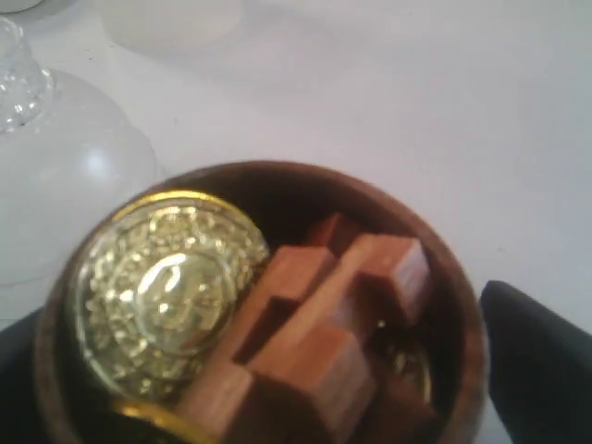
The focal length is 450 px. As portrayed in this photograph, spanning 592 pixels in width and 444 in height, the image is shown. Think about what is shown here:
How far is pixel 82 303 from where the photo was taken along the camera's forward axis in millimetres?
84

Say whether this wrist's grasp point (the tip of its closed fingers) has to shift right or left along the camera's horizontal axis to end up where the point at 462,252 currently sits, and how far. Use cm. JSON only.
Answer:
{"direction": "right", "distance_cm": 5.7}

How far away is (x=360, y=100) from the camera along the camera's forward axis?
22.5cm

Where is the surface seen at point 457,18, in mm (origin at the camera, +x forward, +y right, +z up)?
(279, 98, 111)

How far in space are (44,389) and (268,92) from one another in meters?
0.179

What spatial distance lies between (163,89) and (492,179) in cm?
16.4

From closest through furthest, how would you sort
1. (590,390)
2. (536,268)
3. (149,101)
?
(590,390) → (536,268) → (149,101)

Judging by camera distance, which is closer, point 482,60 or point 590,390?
point 590,390

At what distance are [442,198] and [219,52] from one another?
0.155 metres

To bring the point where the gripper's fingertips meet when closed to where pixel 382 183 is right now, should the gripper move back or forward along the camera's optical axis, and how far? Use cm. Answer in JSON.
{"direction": "forward", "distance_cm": 6.5}

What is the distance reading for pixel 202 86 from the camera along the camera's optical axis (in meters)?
0.238

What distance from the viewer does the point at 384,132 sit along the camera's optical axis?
20.7 centimetres

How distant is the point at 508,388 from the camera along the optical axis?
0.351ft

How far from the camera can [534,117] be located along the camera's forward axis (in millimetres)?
211

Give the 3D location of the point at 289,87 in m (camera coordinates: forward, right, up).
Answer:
(0.235, -0.003, 0.059)

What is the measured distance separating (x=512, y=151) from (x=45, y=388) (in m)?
0.187

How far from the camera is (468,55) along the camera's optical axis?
25.1 centimetres

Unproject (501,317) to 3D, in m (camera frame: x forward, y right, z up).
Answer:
(0.109, 0.049, -0.028)

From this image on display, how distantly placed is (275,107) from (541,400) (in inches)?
6.55

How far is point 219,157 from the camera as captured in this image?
0.200 meters

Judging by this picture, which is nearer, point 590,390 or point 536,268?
point 590,390

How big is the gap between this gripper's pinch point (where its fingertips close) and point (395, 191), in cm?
8.2

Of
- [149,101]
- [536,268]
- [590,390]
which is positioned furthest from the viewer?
[149,101]

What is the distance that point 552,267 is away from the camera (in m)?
0.155

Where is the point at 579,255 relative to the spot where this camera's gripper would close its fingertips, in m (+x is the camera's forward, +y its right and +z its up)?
(0.038, 0.096, 0.015)

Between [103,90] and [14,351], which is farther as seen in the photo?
[103,90]

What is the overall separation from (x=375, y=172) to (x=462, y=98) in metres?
0.070
